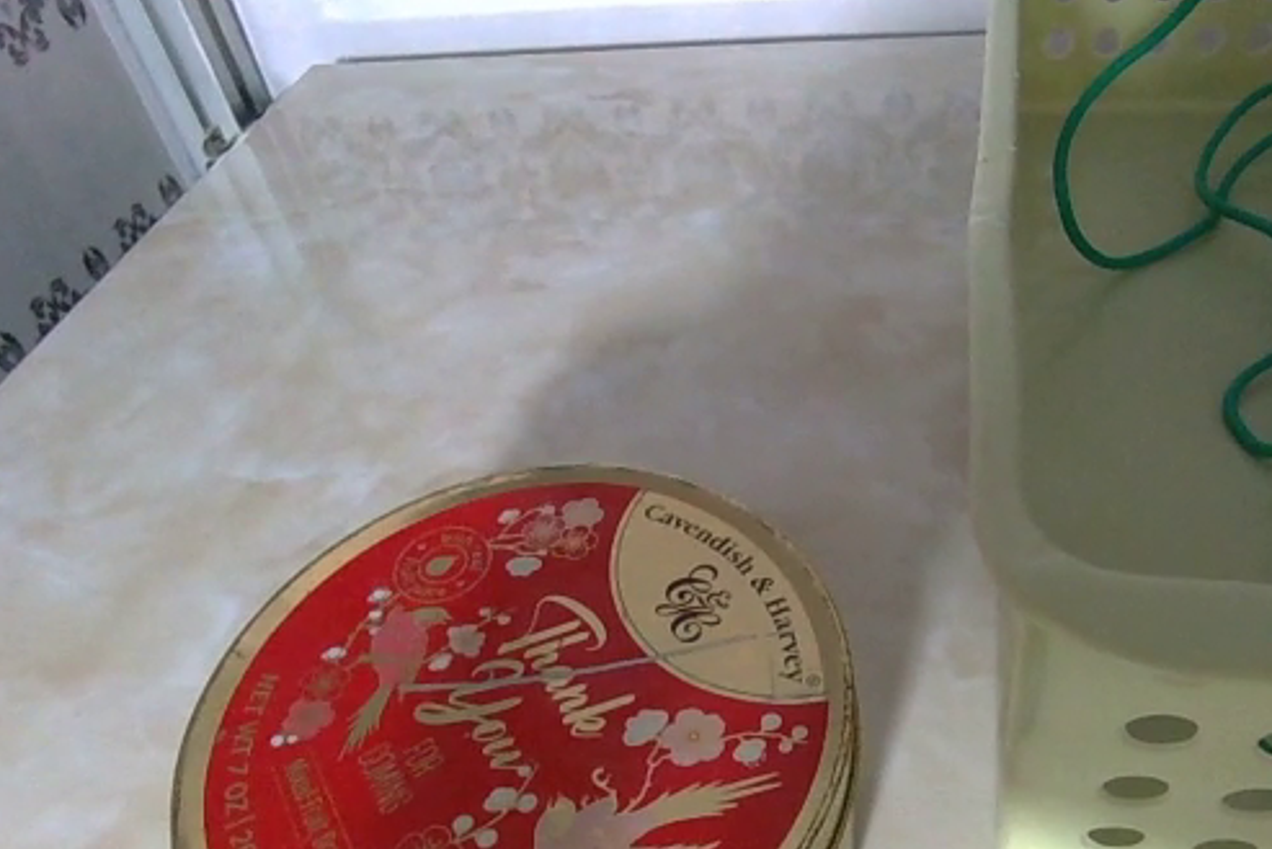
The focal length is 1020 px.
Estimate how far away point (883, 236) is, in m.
0.29
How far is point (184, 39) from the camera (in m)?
0.43
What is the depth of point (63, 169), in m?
0.39
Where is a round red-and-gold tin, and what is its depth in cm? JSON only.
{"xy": [532, 747], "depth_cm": 14.1}
